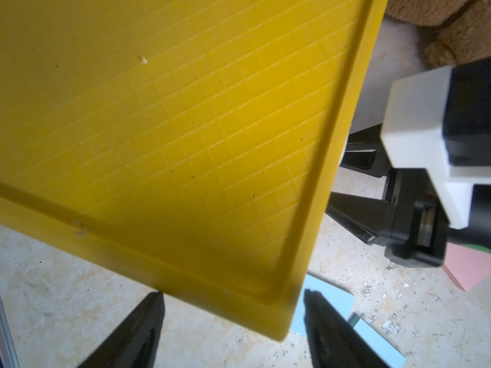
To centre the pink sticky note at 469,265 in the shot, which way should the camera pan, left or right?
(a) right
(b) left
(a) right
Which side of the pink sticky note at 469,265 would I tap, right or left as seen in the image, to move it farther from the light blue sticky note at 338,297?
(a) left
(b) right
(a) left
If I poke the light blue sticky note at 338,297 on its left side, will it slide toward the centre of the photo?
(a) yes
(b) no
(b) no
